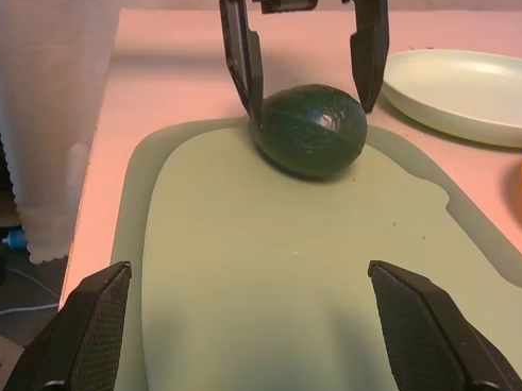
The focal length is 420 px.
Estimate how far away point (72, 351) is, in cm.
8.6
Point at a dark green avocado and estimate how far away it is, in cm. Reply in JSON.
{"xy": [312, 132], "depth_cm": 26.8}
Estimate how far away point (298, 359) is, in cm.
18.6
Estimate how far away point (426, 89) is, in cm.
41.2
